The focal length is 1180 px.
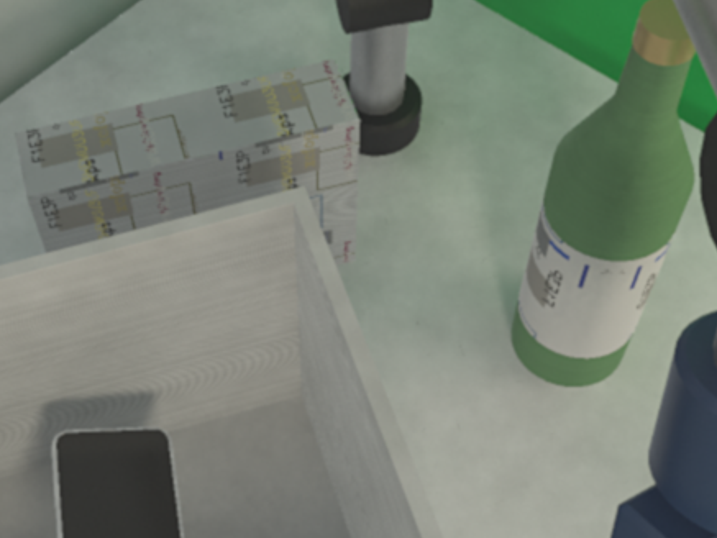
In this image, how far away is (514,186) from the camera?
90.8 cm

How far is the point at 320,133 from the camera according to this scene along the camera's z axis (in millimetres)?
737

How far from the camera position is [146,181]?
722mm

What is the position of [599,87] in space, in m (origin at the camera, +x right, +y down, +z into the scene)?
(0.188, -0.143, 0.964)

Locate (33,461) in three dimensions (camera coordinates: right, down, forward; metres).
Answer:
(-0.212, 0.127, 0.758)

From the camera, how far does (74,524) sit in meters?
0.643

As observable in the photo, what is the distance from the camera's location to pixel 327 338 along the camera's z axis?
0.631 meters

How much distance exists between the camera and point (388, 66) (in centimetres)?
85.7

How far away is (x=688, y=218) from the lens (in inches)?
35.20

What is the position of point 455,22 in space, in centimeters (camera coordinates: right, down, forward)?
(7.9, -20.5, 100.3)

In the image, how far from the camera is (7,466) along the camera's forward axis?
75.2cm

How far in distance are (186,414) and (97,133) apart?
19.2 cm

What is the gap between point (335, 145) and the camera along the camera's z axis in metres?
0.751
